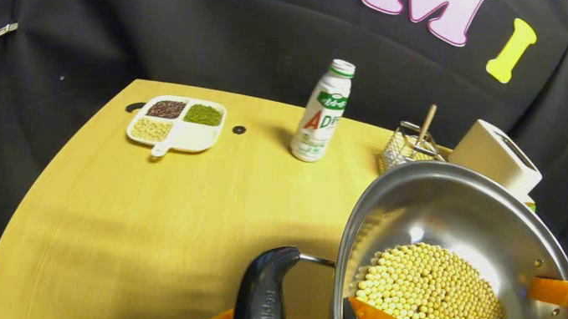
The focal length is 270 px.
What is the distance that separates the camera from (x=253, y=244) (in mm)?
312

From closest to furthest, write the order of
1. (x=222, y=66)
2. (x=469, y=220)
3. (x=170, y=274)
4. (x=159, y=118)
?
(x=469, y=220) < (x=170, y=274) < (x=159, y=118) < (x=222, y=66)

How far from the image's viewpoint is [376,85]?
2.280 ft

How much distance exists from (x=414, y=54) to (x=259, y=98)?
1.475ft

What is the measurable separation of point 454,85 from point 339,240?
0.694 m

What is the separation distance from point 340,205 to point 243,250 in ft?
0.604

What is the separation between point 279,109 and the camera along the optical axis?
616 mm

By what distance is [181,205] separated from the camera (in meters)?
0.328

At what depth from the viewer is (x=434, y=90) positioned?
70.2 cm

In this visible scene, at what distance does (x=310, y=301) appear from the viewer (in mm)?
255

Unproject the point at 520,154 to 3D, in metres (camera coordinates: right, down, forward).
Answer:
(0.586, -0.030, 0.473)

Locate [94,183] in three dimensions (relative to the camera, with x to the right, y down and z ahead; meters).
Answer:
(-0.268, 0.031, 0.306)

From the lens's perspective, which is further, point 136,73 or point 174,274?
point 136,73

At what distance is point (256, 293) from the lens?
0.287 feet

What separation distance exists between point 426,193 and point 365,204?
8.9 centimetres

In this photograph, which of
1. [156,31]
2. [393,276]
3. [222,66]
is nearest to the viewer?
[393,276]

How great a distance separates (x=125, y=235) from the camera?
0.265 meters

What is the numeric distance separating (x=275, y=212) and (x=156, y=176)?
18.3cm

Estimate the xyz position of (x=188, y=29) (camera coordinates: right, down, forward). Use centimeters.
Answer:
(-22.4, -34.8, 53.0)

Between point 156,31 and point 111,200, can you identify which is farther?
point 156,31

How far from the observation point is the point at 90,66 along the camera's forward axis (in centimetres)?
51.0

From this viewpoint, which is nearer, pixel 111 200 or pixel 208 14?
pixel 111 200

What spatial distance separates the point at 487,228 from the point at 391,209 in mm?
129
